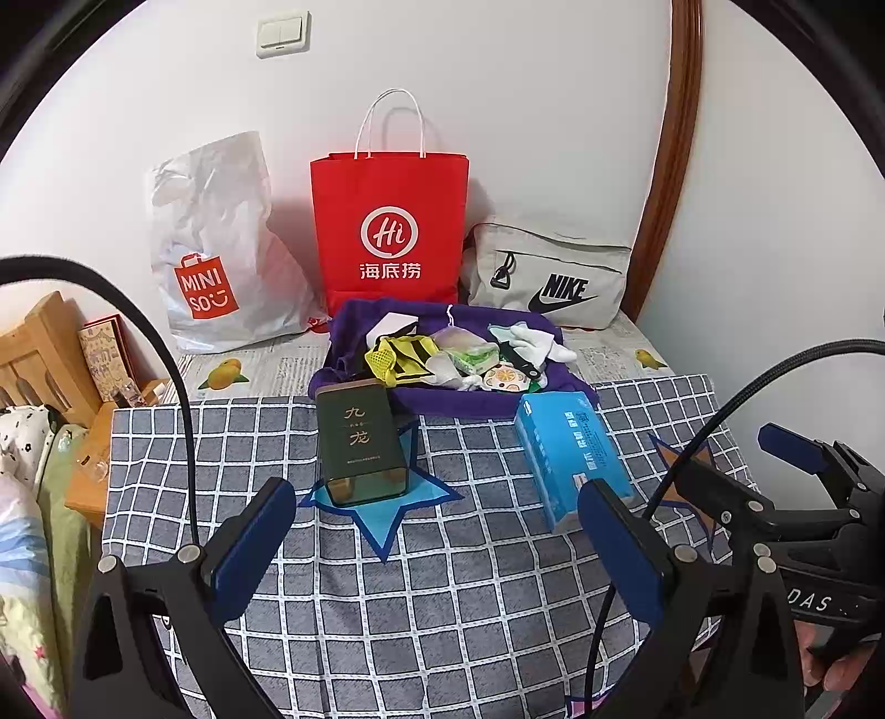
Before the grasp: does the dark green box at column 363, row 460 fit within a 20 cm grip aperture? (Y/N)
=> Y
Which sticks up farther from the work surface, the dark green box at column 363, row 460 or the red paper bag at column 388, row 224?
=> the red paper bag
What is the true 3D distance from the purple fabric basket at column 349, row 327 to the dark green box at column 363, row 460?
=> ~27.1 cm
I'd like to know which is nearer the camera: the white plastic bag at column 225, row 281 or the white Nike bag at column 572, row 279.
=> the white plastic bag
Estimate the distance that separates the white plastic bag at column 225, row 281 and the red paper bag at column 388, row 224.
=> ~24.7 cm
